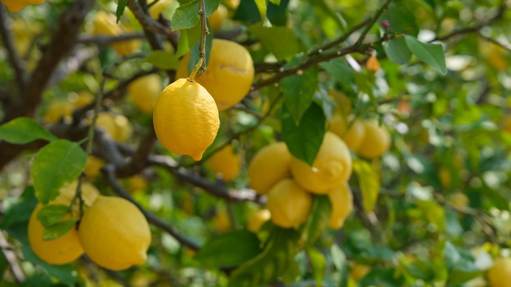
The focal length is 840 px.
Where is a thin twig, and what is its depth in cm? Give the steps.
Position in the image: (146, 213)
Opposite edges: (101, 170), (197, 249)
Size in pixels = sqrt((197 - 101)^2 + (249 - 170)^2) = 124 px
Real size: about 16.0 cm
Distance = focal length * real size / size in pixels = 840 * 16.0 / 124 = 108.4 cm
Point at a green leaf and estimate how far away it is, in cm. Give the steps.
Position in the image: (229, 249)
Opposite edges: (194, 258), (259, 242)
Size in pixels = sqrt((259 - 194)^2 + (258 - 242)^2) = 67 px
Real size: about 8.4 cm
Distance = focal length * real size / size in pixels = 840 * 8.4 / 67 = 105.3 cm
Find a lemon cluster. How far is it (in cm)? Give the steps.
Position in the image: (95, 232)
Opposite edges: (28, 229), (150, 233)
Size in pixels = sqrt((150 - 28)^2 + (233 - 229)^2) = 122 px
Real size: about 12.3 cm
Distance = focal length * real size / size in pixels = 840 * 12.3 / 122 = 84.7 cm
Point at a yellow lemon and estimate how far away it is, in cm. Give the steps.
Position in the image: (67, 240)
Opposite edges: (44, 261), (84, 181)
Size in pixels = sqrt((84 - 44)^2 + (261 - 181)^2) = 89 px
Real size: about 9.3 cm
Distance = focal length * real size / size in pixels = 840 * 9.3 / 89 = 87.8 cm
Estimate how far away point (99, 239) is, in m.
0.833
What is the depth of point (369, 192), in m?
1.090
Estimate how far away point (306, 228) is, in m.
1.007
